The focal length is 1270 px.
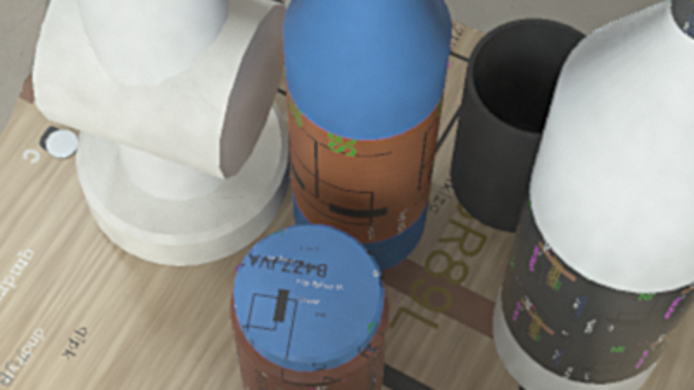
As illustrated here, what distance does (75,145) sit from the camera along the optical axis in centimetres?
75.3

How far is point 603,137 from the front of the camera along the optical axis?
1.570 feet

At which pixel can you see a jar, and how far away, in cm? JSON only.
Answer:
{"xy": [309, 332], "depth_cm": 57.4}

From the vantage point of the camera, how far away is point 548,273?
1.887 feet

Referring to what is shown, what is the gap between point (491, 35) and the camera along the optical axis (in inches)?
26.23

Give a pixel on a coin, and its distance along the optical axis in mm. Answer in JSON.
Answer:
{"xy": [63, 144], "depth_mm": 753}

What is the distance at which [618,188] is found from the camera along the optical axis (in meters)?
0.482

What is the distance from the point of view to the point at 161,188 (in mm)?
690

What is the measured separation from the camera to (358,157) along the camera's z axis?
1.973 ft

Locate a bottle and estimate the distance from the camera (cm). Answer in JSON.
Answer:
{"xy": [641, 183], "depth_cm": 47.7}

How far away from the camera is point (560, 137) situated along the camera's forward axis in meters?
0.500
